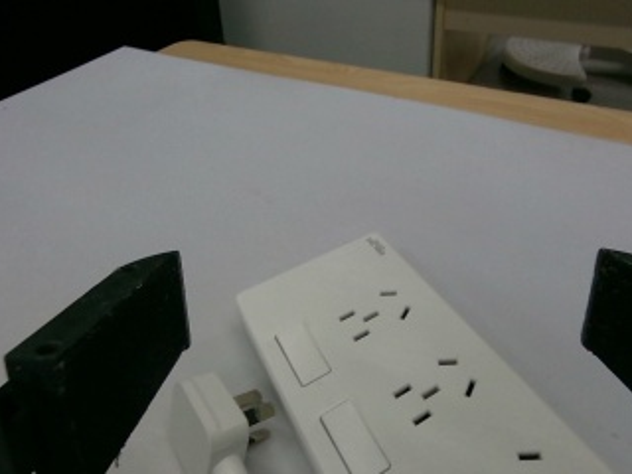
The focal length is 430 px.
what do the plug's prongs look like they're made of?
they look like they're made of metal.
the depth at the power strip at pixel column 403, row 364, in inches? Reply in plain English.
Measured from the camera, the power strip at pixel column 403, row 364 is 6.9 in away.
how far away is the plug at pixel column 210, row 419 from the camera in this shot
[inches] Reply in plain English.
From where the picture was taken, the plug at pixel column 210, row 419 is about 6.2 in away.
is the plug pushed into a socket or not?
it's unplugged, with its prongs out in the open.
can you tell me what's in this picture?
a white power strip and a white plug are lying on a pale tabletop between two dark gripper fingers, with a wooden edge and some furniture in the background.
